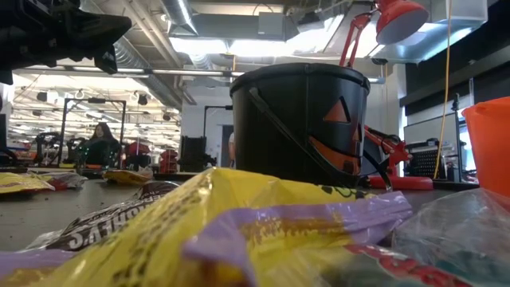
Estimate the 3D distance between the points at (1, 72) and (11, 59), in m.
0.033
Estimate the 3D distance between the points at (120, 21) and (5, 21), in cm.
17.2
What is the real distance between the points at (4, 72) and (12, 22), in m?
0.075
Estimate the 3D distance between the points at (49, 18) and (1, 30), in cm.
8.9
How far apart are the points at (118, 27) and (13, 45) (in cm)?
14.4
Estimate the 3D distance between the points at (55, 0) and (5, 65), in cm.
12.1
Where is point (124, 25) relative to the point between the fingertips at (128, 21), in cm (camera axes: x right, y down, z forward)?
-0.3, 0.7, -0.6
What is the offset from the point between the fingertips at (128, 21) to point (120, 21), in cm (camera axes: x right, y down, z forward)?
-0.8, 0.3, -0.7
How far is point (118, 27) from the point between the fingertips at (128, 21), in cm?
1.8
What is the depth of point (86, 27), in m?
0.368
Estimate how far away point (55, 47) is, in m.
0.359
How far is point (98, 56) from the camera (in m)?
0.401
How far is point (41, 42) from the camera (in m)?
0.360
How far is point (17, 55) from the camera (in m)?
0.368
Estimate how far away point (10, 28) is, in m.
0.360
